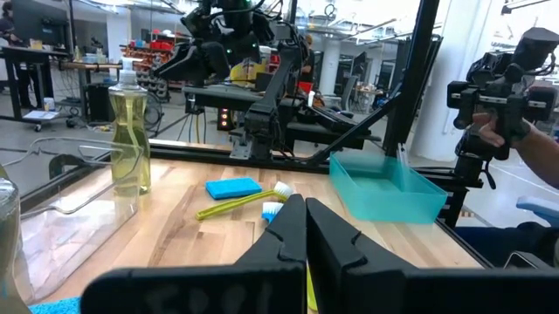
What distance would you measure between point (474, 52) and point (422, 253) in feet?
12.14

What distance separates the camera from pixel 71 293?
0.980 ft

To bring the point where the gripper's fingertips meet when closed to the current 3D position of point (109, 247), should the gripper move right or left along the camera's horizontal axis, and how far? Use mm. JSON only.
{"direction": "left", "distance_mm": 238}

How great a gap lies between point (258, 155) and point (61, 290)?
1.673 ft

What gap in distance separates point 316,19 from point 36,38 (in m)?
3.37

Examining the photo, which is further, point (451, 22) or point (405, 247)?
point (451, 22)

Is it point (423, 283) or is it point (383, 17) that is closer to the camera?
point (423, 283)

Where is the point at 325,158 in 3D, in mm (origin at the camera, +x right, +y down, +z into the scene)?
(120, -2, 785)

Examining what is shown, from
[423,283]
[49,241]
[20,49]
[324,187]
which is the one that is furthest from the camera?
[20,49]

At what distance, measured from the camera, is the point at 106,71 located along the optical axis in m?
3.49

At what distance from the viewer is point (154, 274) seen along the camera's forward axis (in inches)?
1.39

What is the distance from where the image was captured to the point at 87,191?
18.25 inches

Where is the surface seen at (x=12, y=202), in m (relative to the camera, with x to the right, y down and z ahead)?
(-0.114, 0.019, 0.118)

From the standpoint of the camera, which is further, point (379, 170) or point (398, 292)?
point (379, 170)

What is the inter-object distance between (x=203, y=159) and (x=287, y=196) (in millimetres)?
264

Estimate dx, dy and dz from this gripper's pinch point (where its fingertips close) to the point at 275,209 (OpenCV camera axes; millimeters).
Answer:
(-21, 67, 369)

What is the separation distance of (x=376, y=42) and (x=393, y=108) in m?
3.59

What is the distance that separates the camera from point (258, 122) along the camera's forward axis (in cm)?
70.7

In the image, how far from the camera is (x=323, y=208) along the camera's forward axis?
0.301 feet

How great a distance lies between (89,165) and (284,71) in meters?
0.48

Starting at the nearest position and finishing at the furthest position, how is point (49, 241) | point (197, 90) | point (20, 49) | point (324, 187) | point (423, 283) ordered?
point (423, 283) → point (49, 241) → point (324, 187) → point (197, 90) → point (20, 49)

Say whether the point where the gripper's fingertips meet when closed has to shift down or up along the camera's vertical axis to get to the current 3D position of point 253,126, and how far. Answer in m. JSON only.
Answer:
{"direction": "up", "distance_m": 0.103}

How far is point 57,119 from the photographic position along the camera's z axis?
315.3 cm

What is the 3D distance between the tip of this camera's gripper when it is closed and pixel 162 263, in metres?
0.32

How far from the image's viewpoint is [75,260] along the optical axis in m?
0.33

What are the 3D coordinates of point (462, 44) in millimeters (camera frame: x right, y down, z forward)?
(2125, -1355, 3293)

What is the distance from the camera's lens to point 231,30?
501 mm
